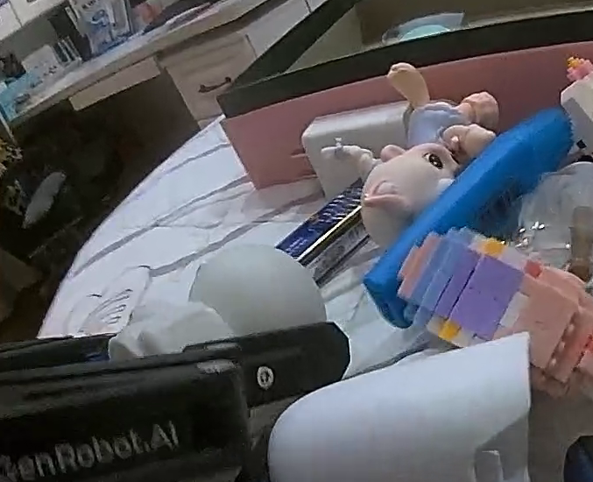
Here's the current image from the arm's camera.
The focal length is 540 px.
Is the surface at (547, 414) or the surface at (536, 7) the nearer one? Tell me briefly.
the surface at (547, 414)
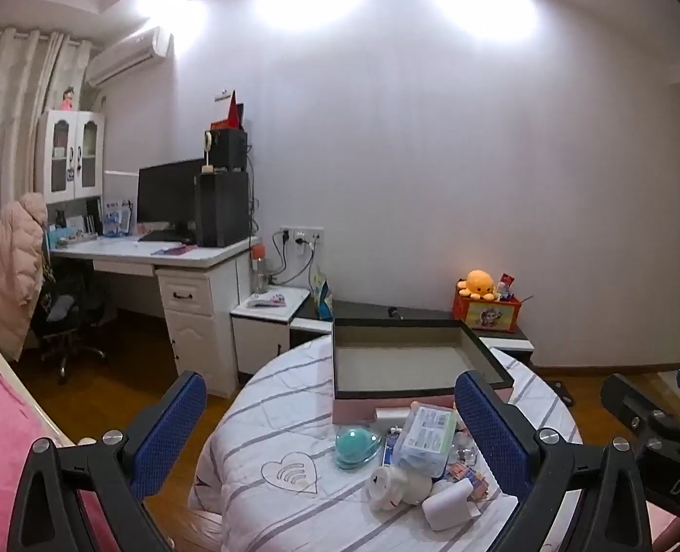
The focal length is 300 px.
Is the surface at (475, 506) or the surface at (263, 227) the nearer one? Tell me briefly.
the surface at (475, 506)
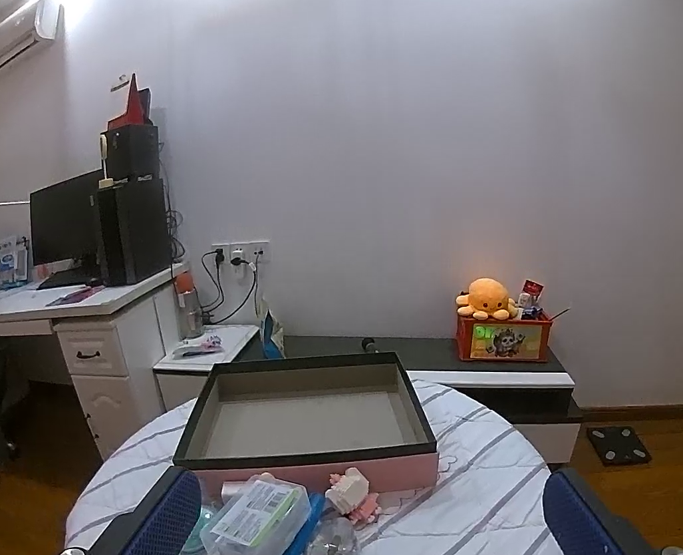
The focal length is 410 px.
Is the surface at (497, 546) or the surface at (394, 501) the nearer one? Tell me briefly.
the surface at (497, 546)
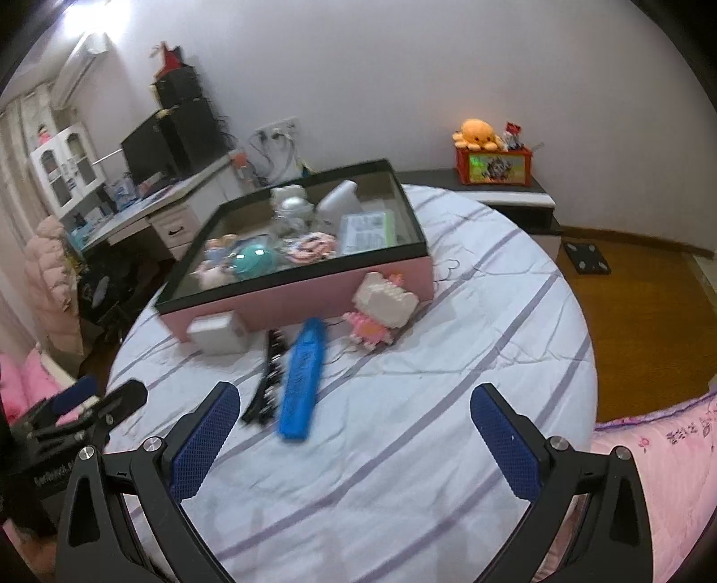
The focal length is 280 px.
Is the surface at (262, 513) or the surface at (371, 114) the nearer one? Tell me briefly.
the surface at (262, 513)
